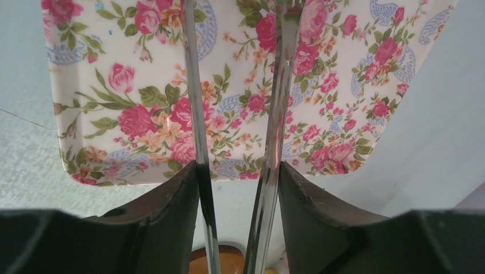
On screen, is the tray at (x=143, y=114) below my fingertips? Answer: No.
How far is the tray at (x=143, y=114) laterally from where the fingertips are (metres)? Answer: 0.071 m to the left, more or less.
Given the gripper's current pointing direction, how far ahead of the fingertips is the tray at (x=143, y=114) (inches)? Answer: It's 1.8 in.
